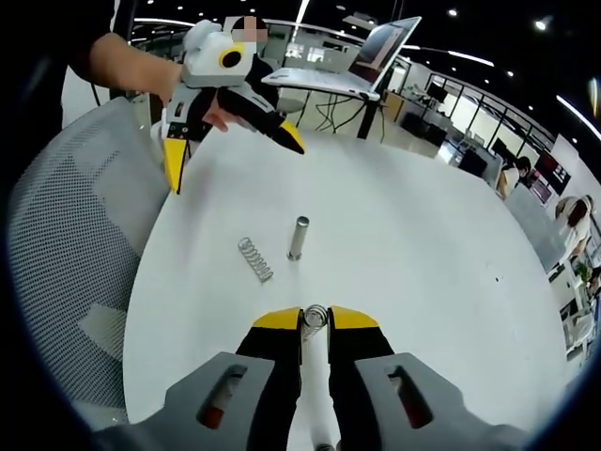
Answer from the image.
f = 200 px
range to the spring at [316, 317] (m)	0.119
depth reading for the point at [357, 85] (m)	0.385
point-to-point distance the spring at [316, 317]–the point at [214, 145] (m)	0.391
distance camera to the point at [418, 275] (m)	0.236
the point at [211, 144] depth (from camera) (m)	0.366
